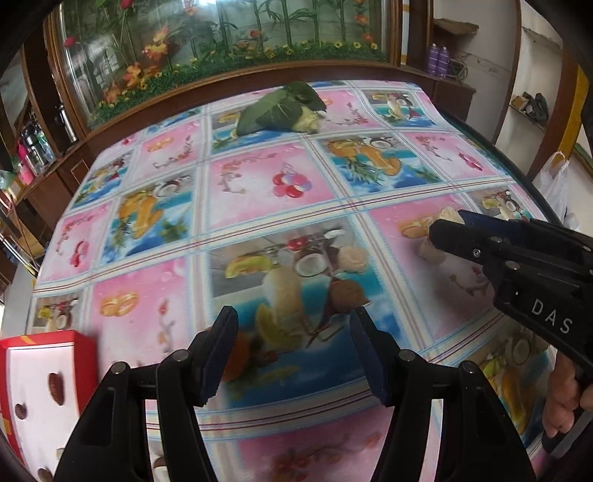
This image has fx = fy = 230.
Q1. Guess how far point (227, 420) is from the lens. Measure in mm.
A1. 112

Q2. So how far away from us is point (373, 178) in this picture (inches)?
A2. 9.1

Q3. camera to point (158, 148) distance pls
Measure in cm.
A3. 32.2

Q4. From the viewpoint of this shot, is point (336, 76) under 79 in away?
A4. yes

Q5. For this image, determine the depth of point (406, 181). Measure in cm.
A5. 22.8

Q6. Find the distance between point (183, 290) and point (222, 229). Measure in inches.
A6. 2.6

